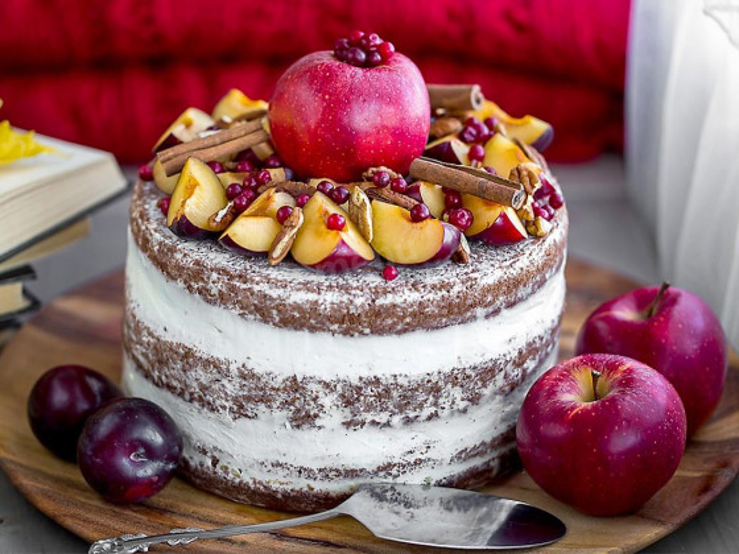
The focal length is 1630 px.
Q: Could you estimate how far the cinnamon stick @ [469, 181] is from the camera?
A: Around 68 cm.
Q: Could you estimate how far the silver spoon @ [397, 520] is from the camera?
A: Around 66 cm.
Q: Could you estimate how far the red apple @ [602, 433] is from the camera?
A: Around 65 cm.
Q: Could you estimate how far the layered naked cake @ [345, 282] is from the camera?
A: Around 64 cm.
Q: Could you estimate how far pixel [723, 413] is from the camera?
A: Around 75 cm.
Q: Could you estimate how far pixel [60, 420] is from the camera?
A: Around 71 cm.
